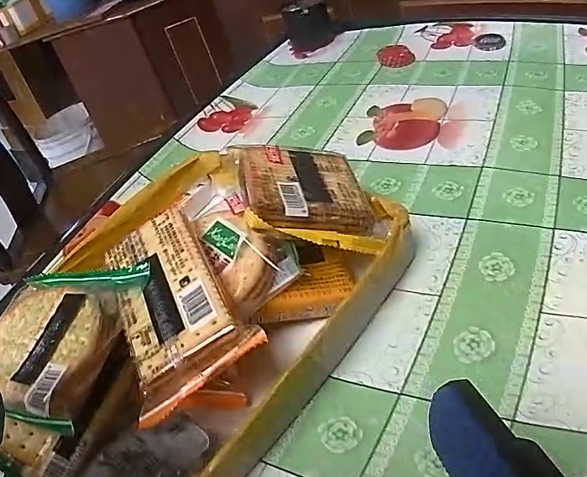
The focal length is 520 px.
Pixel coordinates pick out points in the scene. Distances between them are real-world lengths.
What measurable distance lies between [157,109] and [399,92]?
122.9cm

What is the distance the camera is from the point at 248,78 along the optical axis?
23.39 inches

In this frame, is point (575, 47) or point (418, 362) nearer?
point (418, 362)

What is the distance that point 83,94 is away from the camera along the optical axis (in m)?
1.655

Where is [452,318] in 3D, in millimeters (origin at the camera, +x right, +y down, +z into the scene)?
(88, 44, 274)

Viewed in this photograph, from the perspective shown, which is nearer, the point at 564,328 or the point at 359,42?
the point at 564,328

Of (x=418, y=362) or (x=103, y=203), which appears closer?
(x=418, y=362)

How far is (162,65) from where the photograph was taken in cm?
145.9

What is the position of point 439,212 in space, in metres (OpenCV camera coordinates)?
(0.100, -0.017, 0.341)

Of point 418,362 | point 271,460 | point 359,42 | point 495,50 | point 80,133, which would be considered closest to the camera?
point 271,460

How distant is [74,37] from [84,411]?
5.139 ft

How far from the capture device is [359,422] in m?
0.242

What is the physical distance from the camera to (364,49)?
0.581 metres

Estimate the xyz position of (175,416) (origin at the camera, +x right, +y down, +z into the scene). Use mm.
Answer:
(-55, 86, 234)

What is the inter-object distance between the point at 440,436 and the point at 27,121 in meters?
2.360

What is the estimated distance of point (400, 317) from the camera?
11.20 inches

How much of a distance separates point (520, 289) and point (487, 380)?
0.063 meters

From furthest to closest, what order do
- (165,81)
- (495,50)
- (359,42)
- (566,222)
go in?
(165,81), (359,42), (495,50), (566,222)

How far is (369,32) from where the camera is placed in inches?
24.27

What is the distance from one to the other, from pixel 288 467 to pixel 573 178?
0.270 meters

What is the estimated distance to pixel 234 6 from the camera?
4.525 feet

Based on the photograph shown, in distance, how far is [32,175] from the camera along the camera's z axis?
1183 millimetres

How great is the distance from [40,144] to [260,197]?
178.7 cm
